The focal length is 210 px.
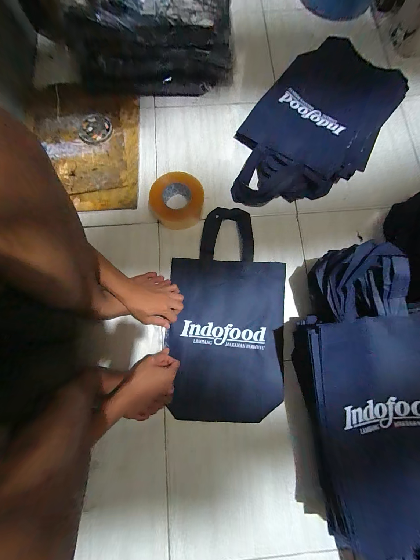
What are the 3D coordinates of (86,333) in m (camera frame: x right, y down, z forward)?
(-0.270, 0.119, 0.448)

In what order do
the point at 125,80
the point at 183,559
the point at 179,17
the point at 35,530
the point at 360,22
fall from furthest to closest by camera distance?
the point at 360,22 → the point at 125,80 → the point at 179,17 → the point at 183,559 → the point at 35,530

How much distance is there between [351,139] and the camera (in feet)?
2.047

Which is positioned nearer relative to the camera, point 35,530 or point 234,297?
point 35,530

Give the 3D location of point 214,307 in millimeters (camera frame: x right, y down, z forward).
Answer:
(13, 76, 539)

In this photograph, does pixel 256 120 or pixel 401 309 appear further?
pixel 256 120

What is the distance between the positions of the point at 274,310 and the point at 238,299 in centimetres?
10.2

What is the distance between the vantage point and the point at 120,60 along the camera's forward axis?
0.617 metres

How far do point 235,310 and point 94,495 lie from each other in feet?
1.717

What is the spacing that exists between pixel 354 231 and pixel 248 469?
0.686 metres

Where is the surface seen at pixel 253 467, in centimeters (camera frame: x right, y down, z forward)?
(10.3, 44.0, 46.5)

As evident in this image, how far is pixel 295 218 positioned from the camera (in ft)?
1.972

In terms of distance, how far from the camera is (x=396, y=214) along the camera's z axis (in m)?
0.597

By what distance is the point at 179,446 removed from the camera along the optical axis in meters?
0.481

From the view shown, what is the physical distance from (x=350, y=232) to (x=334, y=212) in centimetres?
7.5

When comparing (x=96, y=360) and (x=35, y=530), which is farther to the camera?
(x=96, y=360)

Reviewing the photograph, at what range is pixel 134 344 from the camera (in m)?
0.513

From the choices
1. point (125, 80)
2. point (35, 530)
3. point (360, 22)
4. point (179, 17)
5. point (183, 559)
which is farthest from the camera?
point (360, 22)

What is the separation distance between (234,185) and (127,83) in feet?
1.571

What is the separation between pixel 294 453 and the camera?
1.516ft

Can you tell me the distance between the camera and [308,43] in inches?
34.99

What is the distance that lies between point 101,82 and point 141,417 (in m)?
0.982

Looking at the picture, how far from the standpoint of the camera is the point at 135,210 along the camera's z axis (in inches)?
23.54
